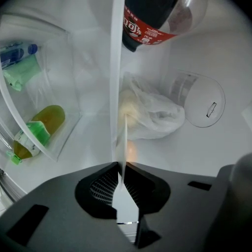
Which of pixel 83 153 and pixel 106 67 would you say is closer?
pixel 83 153

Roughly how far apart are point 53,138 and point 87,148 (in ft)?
0.55

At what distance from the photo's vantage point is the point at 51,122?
0.723 feet

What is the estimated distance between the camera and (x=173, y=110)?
184 millimetres

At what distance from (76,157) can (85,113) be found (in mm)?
246

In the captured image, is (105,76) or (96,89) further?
(96,89)

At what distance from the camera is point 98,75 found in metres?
0.26

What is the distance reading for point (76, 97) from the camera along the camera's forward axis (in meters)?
0.31

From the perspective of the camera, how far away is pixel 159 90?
288 mm

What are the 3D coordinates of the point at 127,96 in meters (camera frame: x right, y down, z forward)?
(0.004, -0.093, 0.222)

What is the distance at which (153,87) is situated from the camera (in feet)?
0.94

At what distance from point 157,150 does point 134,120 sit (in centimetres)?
14.7

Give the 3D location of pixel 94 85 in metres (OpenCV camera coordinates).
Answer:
(-0.138, -0.180, 0.287)

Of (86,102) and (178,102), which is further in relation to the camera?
(86,102)

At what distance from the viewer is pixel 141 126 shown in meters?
0.23

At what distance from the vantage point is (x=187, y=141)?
0.18m

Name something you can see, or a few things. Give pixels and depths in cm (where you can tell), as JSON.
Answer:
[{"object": "plate", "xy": [117, 74]}, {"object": "white plastic bag", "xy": [154, 113], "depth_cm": 21.0}, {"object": "dark cola bottle", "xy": [149, 24]}, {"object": "yellow drink bottle", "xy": [38, 130]}]

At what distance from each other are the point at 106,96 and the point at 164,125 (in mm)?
274
